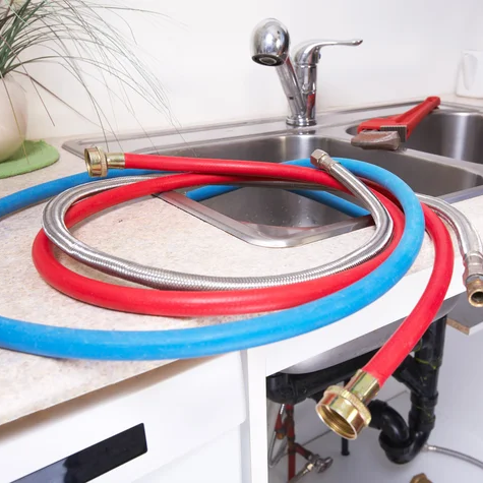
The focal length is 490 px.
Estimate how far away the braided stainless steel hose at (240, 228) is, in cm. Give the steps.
Endpoints: (42, 222), (394, 224)
True size ≈ 29.9 cm
Size in pixels = √((394 − 42)² + (224 − 222)²) = 352 px
Distance from the camera = focal length × true size ÷ size in pixels = 490 × 29.9 ÷ 352 = 41.6 cm
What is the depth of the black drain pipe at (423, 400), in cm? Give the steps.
Endpoints: (445, 317), (394, 463)
True size ≈ 33.1 cm
Size in pixels = √((445 − 394)² + (463 − 317)²) = 155 px
Distance from the camera = focal length × true size ÷ size in pixels = 490 × 33.1 ÷ 155 = 104.6 cm
